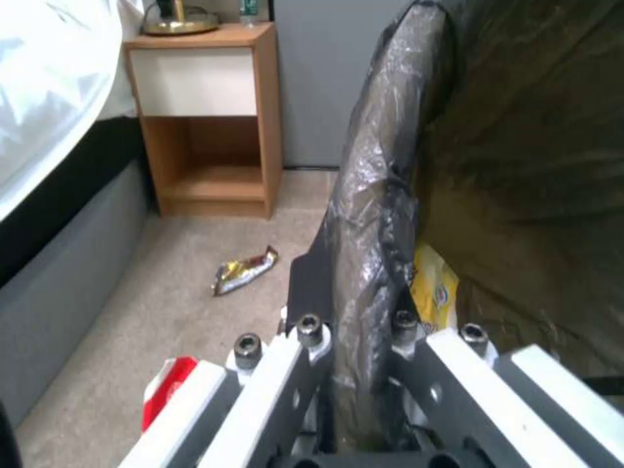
Say which is nearer to the lens: point (266, 170) or the gold wrapper located at (244, 272).
A) the gold wrapper located at (244, 272) B) point (266, 170)
A) the gold wrapper located at (244, 272)
Tell me whether point (233, 122) is closer to the camera than point (155, 327).
A) No B) Yes
A) No
Estimate the camera's range to point (140, 159).
A) 102 centimeters B) 56 centimeters
A) 102 centimeters
Compare point (88, 285) with point (268, 193): which one is closer to the camera?
A) point (88, 285) B) point (268, 193)
A) point (88, 285)
